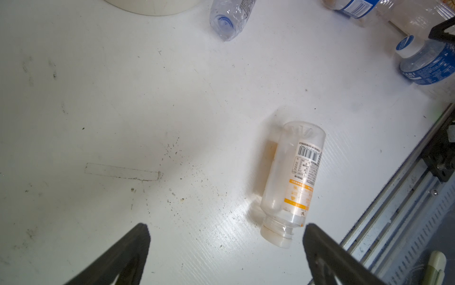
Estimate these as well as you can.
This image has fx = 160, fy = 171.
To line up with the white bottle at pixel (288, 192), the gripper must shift right.
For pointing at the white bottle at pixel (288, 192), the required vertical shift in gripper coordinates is down.
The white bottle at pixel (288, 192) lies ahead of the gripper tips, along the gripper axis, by 8.0 centimetres.
